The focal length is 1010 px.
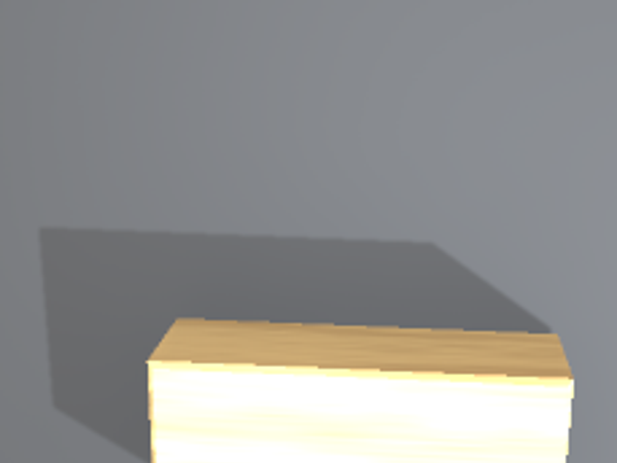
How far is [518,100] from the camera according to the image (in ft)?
0.643

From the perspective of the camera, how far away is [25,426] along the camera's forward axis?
0.226m

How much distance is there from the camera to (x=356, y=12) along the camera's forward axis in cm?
19.6

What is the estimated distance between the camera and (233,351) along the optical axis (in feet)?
0.644

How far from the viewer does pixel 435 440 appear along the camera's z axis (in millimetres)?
188

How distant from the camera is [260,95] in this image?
0.662ft

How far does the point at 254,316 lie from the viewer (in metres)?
0.214
